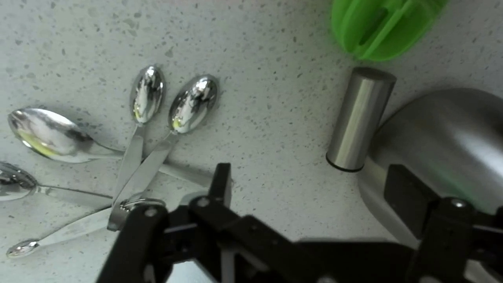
<question>Planning a pinch grasp: is the cylinder narrower than the 5 centimeters finger gap?</question>
<answer>Yes.</answer>
<question>The cylinder: how long?</question>
<answer>Approximately 8.4 centimeters.</answer>
<question>Could you estimate how far the cylinder is from the camera?</question>
<answer>Approximately 20.6 centimeters.</answer>
